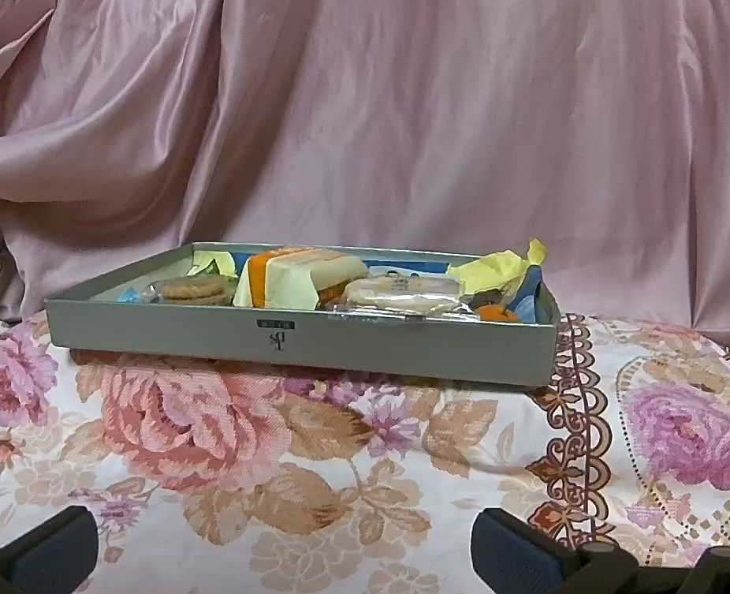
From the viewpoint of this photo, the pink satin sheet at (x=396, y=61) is 644 millimeters away.
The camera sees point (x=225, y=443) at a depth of 371 millimeters.
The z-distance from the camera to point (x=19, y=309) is 544 millimeters.
